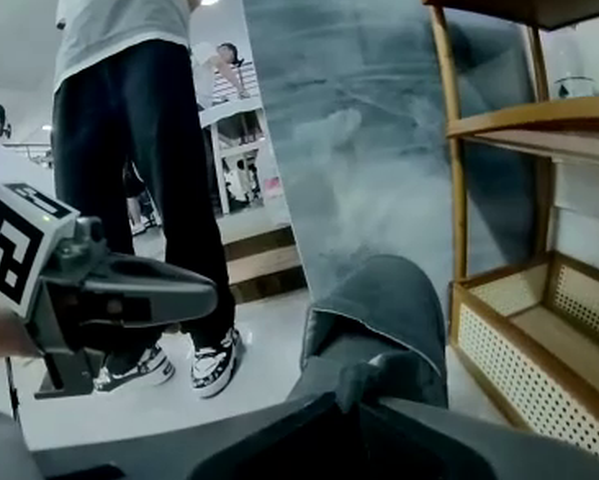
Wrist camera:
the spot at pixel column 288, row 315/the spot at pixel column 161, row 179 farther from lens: The spot at pixel column 288, row 315.
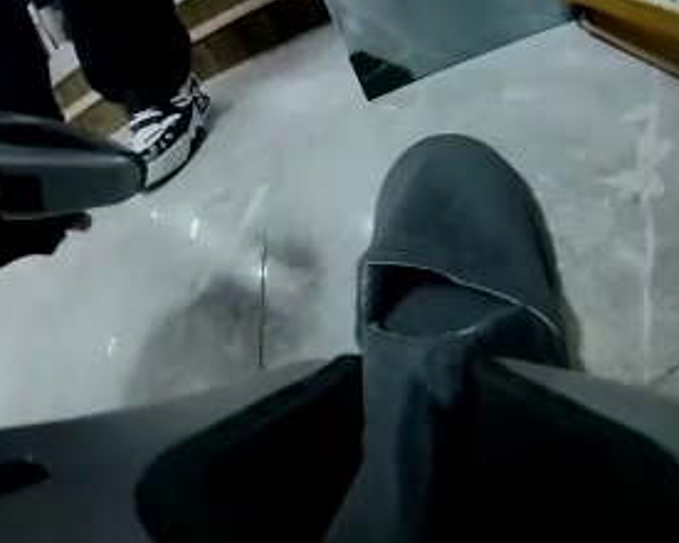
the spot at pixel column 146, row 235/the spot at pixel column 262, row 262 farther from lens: The spot at pixel column 146, row 235.
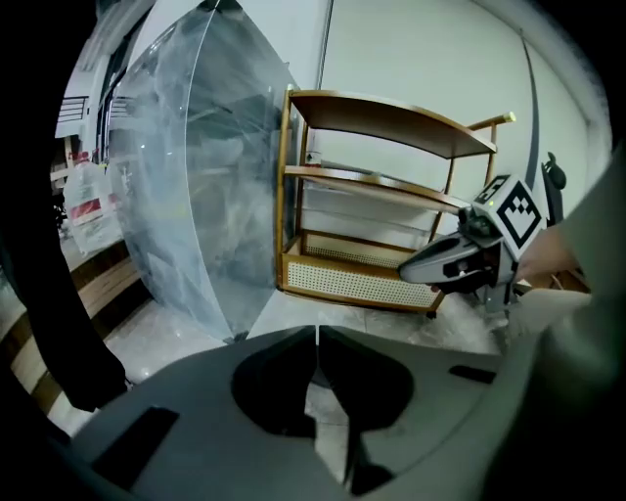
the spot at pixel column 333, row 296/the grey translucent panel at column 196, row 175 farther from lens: The spot at pixel column 333, row 296.
